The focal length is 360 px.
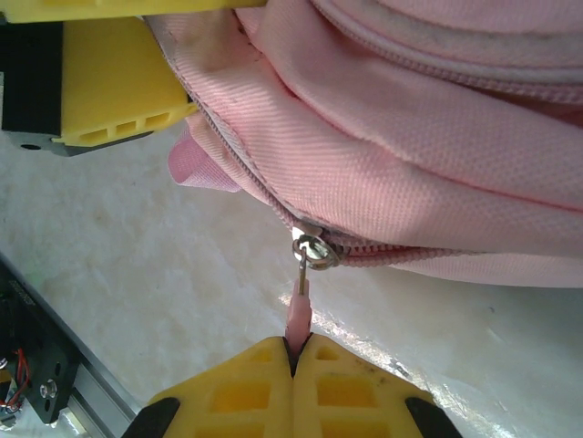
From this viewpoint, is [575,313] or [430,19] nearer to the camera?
[430,19]

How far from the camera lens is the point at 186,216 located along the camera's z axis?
0.225 m

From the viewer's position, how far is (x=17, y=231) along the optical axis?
0.338m

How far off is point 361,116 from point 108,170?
247mm

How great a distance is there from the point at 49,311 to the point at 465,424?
324mm

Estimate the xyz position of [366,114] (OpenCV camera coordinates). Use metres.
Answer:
(0.015, -0.022, 0.073)

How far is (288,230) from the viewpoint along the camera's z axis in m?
0.188

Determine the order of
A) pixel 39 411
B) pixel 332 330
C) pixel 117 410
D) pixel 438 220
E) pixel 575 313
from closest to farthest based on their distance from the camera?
1. pixel 438 220
2. pixel 575 313
3. pixel 332 330
4. pixel 117 410
5. pixel 39 411

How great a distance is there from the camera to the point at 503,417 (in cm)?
13.7

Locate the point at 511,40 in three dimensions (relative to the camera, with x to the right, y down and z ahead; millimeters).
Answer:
(43, -35, 69)

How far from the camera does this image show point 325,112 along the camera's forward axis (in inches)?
3.02

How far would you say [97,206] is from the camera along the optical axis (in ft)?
0.899

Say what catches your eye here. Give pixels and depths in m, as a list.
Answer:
- metal slider [311,251]: 0.089 m

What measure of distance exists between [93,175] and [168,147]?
8.7cm

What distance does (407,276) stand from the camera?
15.7 cm

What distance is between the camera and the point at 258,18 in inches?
3.42

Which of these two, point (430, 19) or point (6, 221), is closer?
point (430, 19)

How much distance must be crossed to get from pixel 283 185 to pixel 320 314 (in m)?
0.109
